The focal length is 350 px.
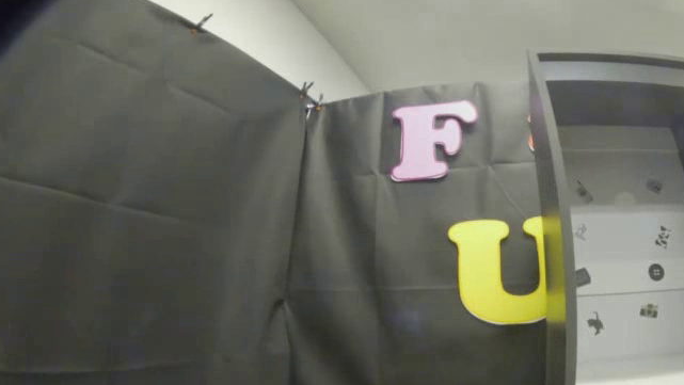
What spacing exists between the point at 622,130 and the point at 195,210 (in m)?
1.180

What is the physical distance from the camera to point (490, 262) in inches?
33.07

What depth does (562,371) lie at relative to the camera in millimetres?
325

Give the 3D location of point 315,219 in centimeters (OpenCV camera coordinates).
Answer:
(-9.4, 10.2, 118.6)

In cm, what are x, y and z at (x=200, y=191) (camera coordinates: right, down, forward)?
(-42.6, -2.3, 96.2)

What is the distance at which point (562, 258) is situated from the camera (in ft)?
1.228

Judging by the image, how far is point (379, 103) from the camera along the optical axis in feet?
4.556

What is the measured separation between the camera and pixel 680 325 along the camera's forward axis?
400 millimetres

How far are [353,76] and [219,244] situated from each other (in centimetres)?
264.2

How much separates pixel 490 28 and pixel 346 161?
2009 mm

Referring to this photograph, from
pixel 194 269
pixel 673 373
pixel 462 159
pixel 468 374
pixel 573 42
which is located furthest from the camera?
pixel 573 42

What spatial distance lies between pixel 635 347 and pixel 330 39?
316.3cm

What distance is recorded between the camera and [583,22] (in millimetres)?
1801

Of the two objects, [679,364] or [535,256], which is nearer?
[679,364]

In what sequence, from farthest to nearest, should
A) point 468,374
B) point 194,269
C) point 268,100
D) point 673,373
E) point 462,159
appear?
point 268,100
point 462,159
point 194,269
point 468,374
point 673,373

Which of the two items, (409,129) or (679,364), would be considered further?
(409,129)

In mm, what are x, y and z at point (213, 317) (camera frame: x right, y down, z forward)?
(-373, 359, 841)

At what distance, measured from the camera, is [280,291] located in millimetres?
1073

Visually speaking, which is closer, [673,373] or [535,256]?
[673,373]

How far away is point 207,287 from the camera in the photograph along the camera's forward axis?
86.7 centimetres

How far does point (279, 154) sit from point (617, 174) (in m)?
1.125

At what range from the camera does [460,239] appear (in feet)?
3.011

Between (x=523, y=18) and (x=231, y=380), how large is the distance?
115.74 inches
